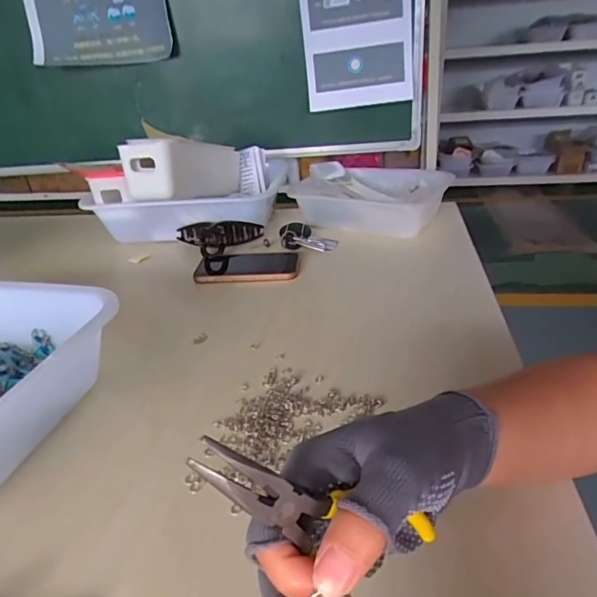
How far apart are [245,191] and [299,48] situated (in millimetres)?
294

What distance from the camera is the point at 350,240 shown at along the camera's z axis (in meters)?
0.741

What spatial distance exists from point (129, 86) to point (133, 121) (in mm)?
88

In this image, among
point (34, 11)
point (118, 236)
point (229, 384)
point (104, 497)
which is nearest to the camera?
point (104, 497)

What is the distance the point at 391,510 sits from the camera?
6.73 inches

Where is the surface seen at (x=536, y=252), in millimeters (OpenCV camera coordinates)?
(1257, -243, 2436)

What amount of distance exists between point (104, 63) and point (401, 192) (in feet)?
2.283

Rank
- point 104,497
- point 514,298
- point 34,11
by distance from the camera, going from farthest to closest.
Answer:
point 514,298 > point 34,11 > point 104,497

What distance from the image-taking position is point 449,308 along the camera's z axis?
0.543m

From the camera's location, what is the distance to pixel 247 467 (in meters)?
0.169

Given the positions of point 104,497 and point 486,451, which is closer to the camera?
point 486,451

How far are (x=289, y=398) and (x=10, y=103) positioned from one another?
1118 millimetres

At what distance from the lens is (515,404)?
0.275m

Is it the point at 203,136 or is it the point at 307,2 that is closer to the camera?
the point at 307,2

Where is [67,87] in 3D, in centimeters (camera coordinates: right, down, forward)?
(-53.3, -48.8, 106.4)

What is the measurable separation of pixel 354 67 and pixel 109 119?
0.595 meters

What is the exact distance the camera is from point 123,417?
432 mm

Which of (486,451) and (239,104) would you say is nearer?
(486,451)

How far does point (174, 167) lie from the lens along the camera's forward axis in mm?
689

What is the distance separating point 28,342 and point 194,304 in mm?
208

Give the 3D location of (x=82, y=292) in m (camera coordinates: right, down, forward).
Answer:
(-0.218, -0.006, 0.465)

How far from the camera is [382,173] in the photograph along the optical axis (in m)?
0.862

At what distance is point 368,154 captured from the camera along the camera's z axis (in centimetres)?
102.4
